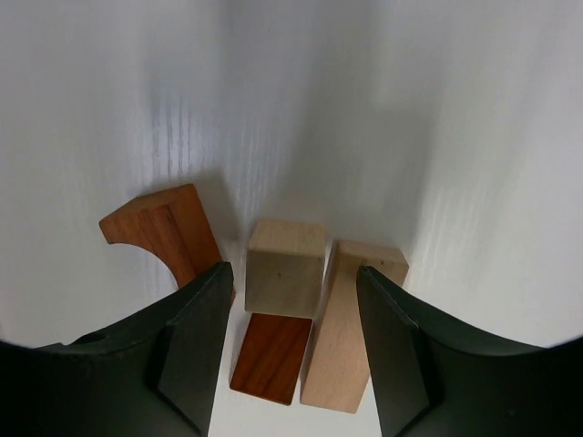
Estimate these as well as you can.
1. Range to the tan cube at (286,254)?
13.5 cm
